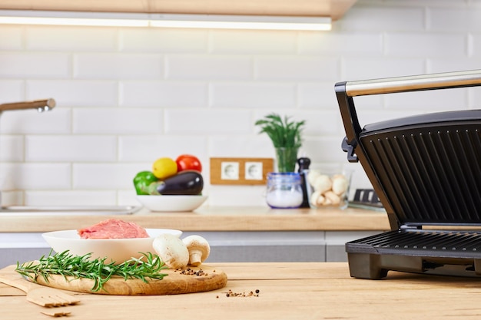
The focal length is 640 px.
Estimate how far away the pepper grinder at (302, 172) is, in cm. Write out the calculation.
Opposite edges: (303, 156), (303, 208)
Physical span ≈ 20.3 cm
Apparent span = 208 - 156 = 52 px
Distance = focal length · physical span / apparent span = 640 · 20.3 / 52 = 249.8 cm
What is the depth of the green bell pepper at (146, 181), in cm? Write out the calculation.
Opposite edges: (132, 180), (158, 180)
Physical span ≈ 9.6 cm
Apparent span = 158 - 132 = 26 px
Distance = focal length · physical span / apparent span = 640 · 9.6 / 26 = 236.3 cm
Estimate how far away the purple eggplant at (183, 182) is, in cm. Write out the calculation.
Opposite edges: (158, 185), (203, 185)
Physical span ≈ 16.6 cm
Apparent span = 203 - 158 = 45 px
Distance = focal length · physical span / apparent span = 640 · 16.6 / 45 = 236.1 cm
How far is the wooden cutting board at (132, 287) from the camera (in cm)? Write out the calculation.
Opposite edges: (35, 283), (225, 273)
Physical span ≈ 26.7 cm
Apparent span = √((225 - 35)² + (283 - 273)²) = 190 px
Distance = focal length · physical span / apparent span = 640 · 26.7 / 190 = 89.9 cm
